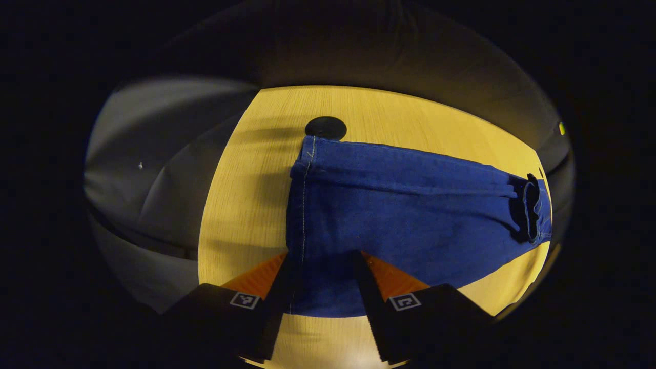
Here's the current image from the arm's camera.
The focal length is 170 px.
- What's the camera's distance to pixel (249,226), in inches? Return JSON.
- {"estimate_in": 6.2}
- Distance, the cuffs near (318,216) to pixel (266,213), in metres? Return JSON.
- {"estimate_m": 0.055}
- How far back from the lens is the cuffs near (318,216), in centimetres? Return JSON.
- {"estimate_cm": 15.6}
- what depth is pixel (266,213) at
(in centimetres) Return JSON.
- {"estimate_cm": 16.2}
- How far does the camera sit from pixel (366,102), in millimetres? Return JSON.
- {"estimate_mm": 230}
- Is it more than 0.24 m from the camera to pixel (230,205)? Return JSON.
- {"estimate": false}
